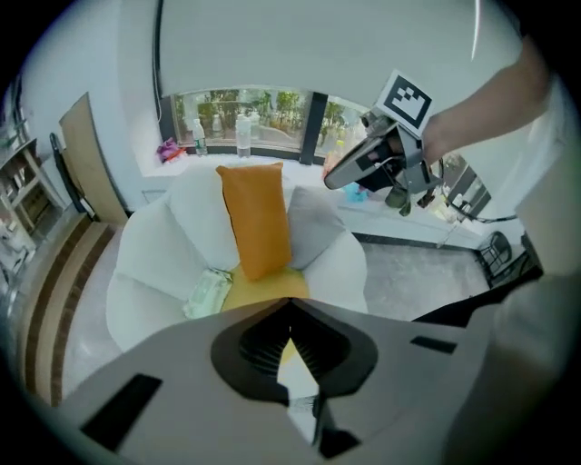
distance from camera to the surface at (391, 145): 13.3 cm
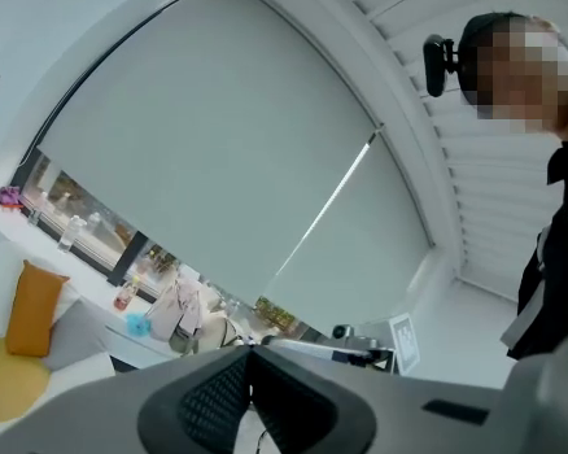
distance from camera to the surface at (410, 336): 19.9 cm
